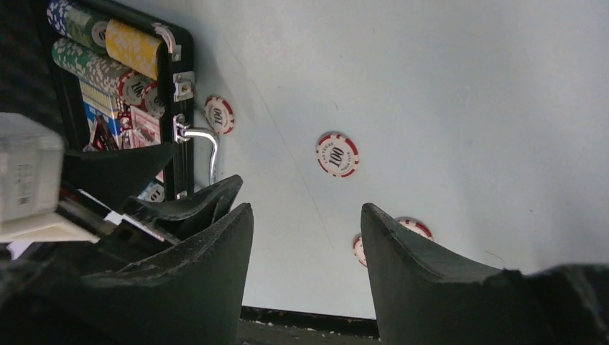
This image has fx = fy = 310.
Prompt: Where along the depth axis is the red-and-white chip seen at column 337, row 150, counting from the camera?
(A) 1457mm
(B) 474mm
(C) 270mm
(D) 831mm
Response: (C)

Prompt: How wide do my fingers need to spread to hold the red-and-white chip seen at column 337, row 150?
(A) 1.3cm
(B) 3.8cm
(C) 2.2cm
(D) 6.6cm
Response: (B)

